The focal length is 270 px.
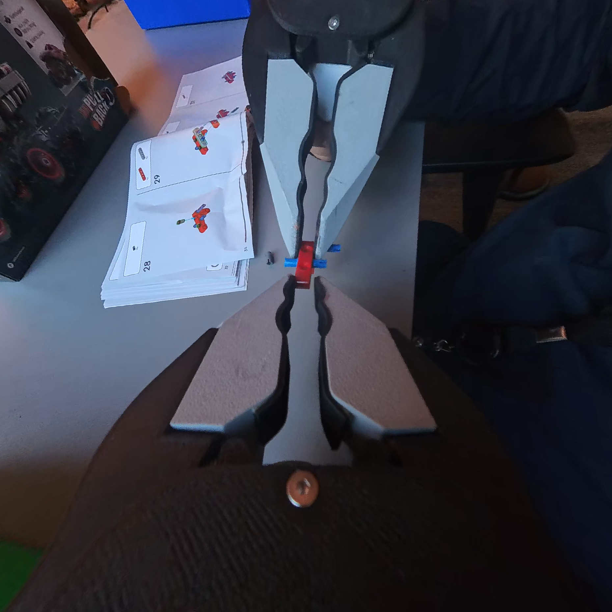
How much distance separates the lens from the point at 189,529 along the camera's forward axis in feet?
0.15

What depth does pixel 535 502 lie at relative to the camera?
145mm

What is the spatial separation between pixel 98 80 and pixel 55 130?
8.6 cm

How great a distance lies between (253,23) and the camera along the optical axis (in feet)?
0.44

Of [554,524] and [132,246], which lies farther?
[132,246]

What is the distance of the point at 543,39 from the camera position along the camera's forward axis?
21.7 cm

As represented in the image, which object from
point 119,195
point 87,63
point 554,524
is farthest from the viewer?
point 87,63

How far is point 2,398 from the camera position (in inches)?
8.05

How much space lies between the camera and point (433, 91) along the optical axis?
9.47 inches

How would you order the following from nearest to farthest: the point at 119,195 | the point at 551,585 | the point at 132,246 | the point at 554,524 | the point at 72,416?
the point at 551,585 < the point at 554,524 < the point at 72,416 < the point at 132,246 < the point at 119,195

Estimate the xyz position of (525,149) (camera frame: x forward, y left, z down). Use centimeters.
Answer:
(30.0, -25.1, -17.9)

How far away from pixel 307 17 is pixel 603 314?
0.695 ft

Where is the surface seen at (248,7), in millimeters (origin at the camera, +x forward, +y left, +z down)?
(424, 92, -484)

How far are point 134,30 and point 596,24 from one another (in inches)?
29.52

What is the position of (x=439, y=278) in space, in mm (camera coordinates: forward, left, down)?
(268, -135, -28)

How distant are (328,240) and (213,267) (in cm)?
11.0

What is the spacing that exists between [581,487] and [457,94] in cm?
30.6

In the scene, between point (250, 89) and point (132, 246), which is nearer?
point (250, 89)

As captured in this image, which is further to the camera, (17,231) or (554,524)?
(17,231)

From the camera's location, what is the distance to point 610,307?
0.448 feet

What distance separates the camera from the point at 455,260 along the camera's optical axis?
26.7 cm

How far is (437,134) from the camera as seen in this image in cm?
33.0

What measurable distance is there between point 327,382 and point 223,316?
14.0 cm
